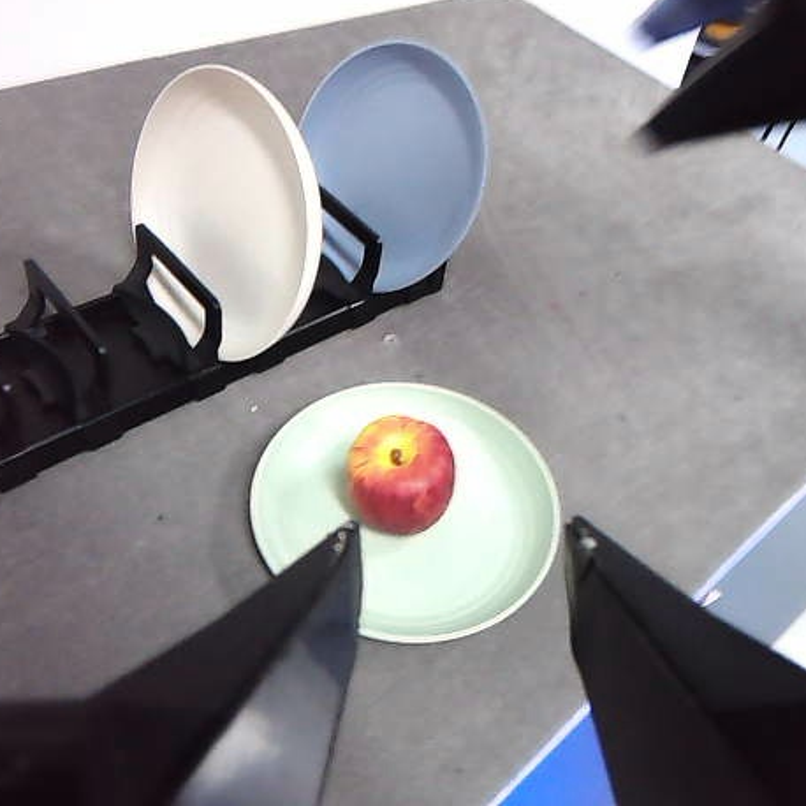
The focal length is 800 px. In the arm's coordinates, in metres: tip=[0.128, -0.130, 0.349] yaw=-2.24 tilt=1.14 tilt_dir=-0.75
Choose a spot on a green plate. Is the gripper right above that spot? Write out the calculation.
Green plate: pixel (490, 578)
Where the gripper would land: below the image
Offset right in the image ≈ 0.073 m
Offset up in the image ≈ 0.206 m
Image right, in the arm's axes = (cos(yaw), sin(yaw)) = (cos(-2.24), sin(-2.24)) = (-0.620, -0.784)
Image up, in the arm's axes = (-sin(yaw), cos(yaw)) = (0.784, -0.620)
Move = offset right · image right + offset up · image up = 0.073 · (-0.620, -0.784) + 0.206 · (0.784, -0.620) = (0.116, -0.185) m
Goal = tip + move = (0.128, -0.130) + (0.116, -0.185) = (0.244, -0.315) m
Length of the move = √(0.116² + (-0.185)²) = 0.218 m
Lined up (within 0.02 m)? 0.218 ≥ 0.02, so no
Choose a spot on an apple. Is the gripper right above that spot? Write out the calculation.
Apple: pixel (403, 476)
Where the gripper would land: below the image
Offset right in the image ≈ 0.009 m
Offset up in the image ≈ 0.235 m
Image right, in the arm's axes = (cos(yaw), sin(yaw)) = (cos(-2.24), sin(-2.24)) = (-0.620, -0.784)
Image up, in the arm's axes = (-sin(yaw), cos(yaw)) = (0.784, -0.620)
Move = offset right · image right + offset up · image up = 0.009 · (-0.620, -0.784) + 0.235 · (0.784, -0.620) = (0.179, -0.153) m
Goal = tip + move = (0.128, -0.130) + (0.179, -0.153) = (0.307, -0.283) m
Length of the move = √(0.179² + (-0.153)²) = 0.235 m
Lined up (within 0.02 m)? 0.235 ≥ 0.02, so no
